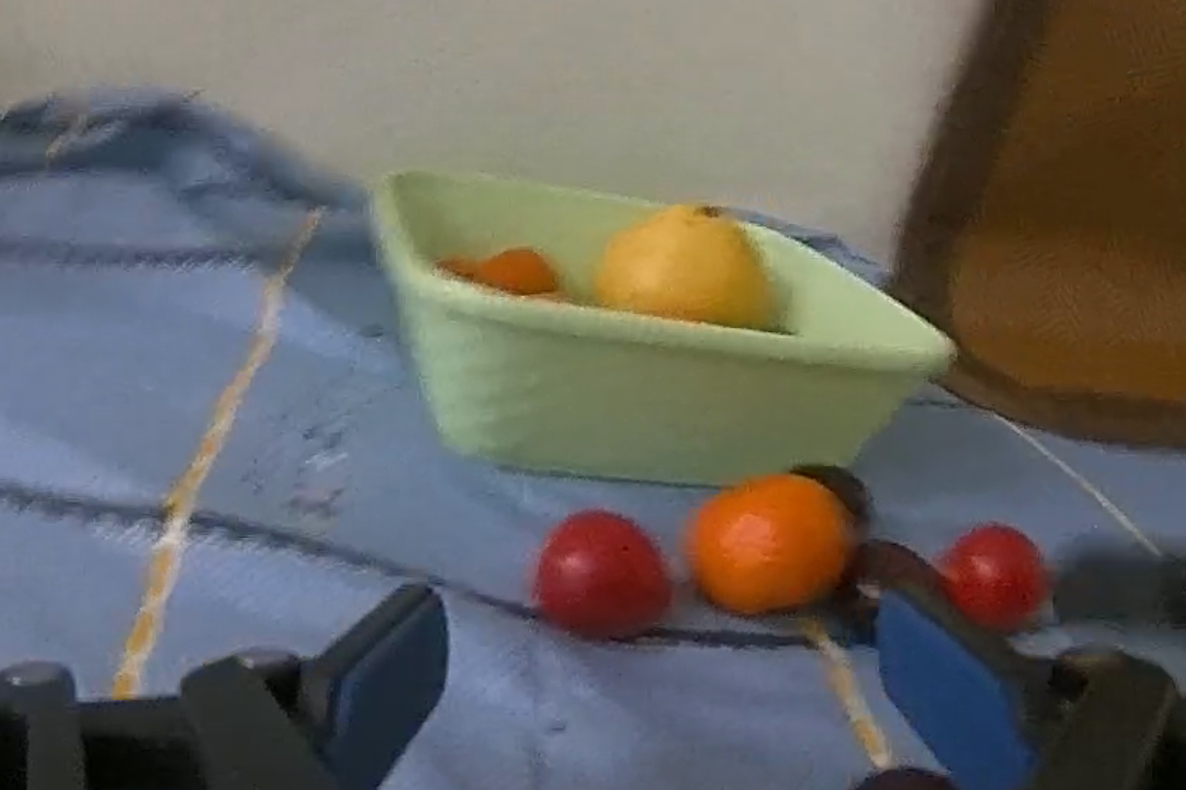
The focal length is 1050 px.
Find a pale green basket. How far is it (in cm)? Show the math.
Location: (654, 402)
Edge pixels: (402, 309), (924, 380)
Size in pixels = √((924 - 402)² + (380 - 309)²) = 527 px
Real size ≈ 15.1 cm
Distance from the camera = focal length × real size / size in pixels = 1050 × 15.1 / 527 = 30.1 cm
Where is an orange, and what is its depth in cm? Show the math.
Location: (764, 542)
Edge pixels: (683, 548), (859, 541)
Size in pixels = √((859 - 683)² + (548 - 541)²) = 176 px
Real size ≈ 4.3 cm
Distance from the camera = focal length × real size / size in pixels = 1050 × 4.3 / 176 = 25.7 cm
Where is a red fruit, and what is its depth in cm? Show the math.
Location: (600, 572)
Edge pixels: (538, 555), (672, 600)
Size in pixels = √((672 - 538)² + (600 - 555)²) = 141 px
Real size ≈ 3.1 cm
Distance from the camera = focal length × real size / size in pixels = 1050 × 3.1 / 141 = 23.1 cm
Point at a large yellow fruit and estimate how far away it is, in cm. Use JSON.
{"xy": [682, 268], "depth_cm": 37.2}
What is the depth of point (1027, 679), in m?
0.105
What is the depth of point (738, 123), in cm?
49.1
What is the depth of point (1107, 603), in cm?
17.9
